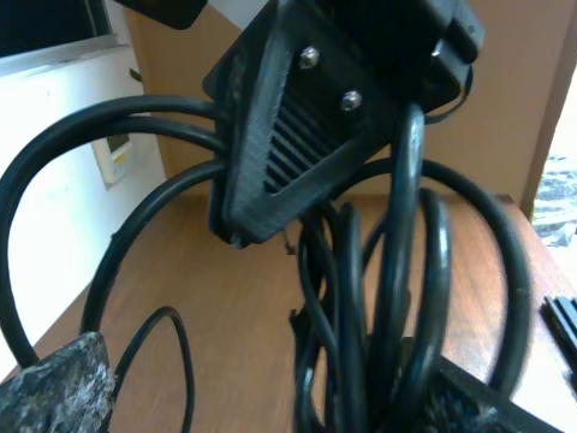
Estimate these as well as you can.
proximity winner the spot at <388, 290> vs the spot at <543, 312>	the spot at <388, 290>
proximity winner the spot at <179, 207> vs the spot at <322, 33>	the spot at <322, 33>
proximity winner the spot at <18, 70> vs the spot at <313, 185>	the spot at <313, 185>
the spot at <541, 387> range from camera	0.475 m
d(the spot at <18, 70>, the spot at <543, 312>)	0.864 m
